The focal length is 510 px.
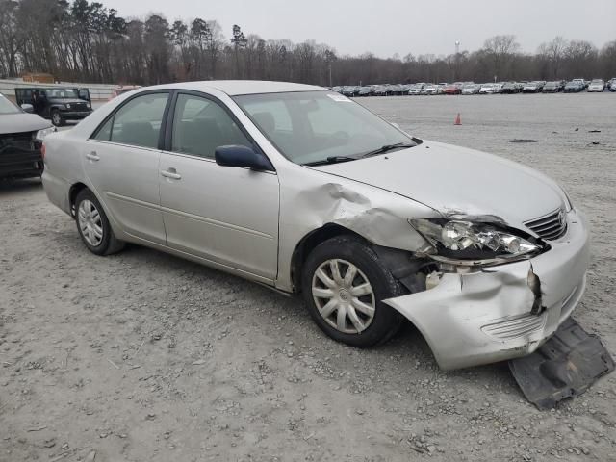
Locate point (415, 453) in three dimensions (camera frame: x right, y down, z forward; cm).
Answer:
(50, 103, 235)

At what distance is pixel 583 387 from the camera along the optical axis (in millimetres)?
2701

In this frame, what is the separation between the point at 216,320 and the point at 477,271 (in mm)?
1897

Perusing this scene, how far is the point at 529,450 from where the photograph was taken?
232 cm

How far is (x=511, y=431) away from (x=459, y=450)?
0.30 m

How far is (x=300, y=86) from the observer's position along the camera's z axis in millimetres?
4512

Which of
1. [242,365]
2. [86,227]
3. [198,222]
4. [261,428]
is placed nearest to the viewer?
[261,428]

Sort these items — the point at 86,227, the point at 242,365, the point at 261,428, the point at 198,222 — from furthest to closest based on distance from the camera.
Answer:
the point at 86,227 > the point at 198,222 > the point at 242,365 > the point at 261,428

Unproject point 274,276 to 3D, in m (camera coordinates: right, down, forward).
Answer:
(-0.23, 0.31, 3.45)

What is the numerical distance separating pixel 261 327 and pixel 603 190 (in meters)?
5.74

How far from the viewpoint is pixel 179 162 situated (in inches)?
154

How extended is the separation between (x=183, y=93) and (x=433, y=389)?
9.54 feet

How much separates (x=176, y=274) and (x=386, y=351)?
7.15ft

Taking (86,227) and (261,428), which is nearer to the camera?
(261,428)

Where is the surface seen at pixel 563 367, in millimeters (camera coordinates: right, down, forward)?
(1405, 749, 2783)

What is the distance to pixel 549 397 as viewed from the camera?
103 inches

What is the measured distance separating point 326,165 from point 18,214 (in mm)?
5378

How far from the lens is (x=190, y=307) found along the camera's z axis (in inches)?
152

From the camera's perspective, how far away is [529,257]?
2.70 metres

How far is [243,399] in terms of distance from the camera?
277cm

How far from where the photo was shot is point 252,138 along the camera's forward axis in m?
3.52

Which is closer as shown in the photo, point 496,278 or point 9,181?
point 496,278

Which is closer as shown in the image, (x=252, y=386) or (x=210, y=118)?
(x=252, y=386)
